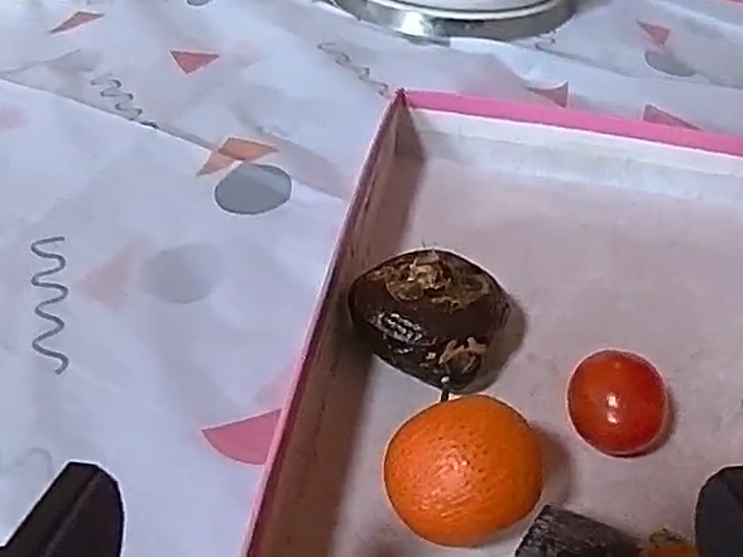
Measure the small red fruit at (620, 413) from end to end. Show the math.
Actual size: about 3.0 cm
Opposite edges: (620, 351), (620, 459)
Size in the image = 459 - 351 = 108 px
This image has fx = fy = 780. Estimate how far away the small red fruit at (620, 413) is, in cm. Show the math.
Distance = focal length * actual size / size in the image = 780 * 3.0 / 108 = 21.7 cm
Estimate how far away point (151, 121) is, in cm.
33.8
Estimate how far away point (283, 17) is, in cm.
42.1
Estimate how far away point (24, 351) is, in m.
0.23
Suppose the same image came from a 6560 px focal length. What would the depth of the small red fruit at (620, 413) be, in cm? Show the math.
Distance = focal length * actual size / size in the image = 6560 * 3.0 / 108 = 182.2 cm
